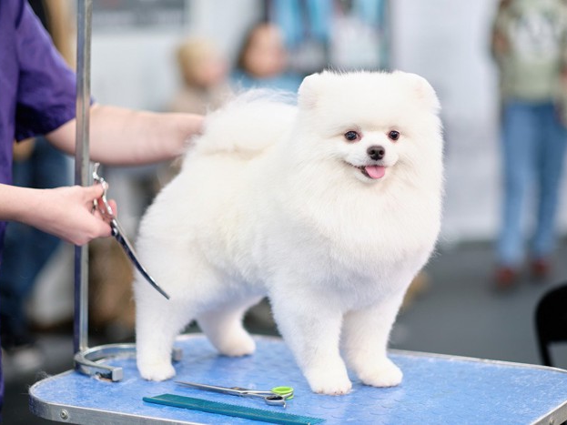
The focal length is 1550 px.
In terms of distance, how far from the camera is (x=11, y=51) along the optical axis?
118 inches

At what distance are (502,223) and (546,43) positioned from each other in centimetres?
124

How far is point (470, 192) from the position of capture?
12.2m

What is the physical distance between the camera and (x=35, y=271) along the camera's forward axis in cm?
707

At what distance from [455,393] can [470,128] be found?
31.1 ft

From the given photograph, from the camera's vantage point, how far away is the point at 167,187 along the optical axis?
299 centimetres

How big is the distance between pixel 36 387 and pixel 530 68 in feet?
22.5

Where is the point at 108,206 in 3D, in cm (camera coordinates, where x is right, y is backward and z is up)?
(-31, -274, 1)

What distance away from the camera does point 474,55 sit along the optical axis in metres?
12.0

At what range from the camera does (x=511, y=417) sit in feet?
8.03

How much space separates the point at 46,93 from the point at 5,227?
31 cm

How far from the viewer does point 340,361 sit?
9.01ft

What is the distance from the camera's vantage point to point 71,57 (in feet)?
24.2

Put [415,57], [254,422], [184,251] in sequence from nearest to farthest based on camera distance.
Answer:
[254,422] < [184,251] < [415,57]

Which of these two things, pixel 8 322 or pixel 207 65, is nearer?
pixel 8 322

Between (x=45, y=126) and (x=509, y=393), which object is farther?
(x=45, y=126)

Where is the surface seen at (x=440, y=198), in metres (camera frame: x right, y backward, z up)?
(0.27, -2.64, 0.02)

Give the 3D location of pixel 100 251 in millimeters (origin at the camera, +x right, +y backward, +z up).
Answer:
(-916, -7759, -196)

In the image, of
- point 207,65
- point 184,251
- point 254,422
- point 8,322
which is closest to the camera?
point 254,422

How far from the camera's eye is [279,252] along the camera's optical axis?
261 centimetres

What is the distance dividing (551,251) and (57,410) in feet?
27.4

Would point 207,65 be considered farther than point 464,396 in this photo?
Yes

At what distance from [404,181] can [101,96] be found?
5.73 metres
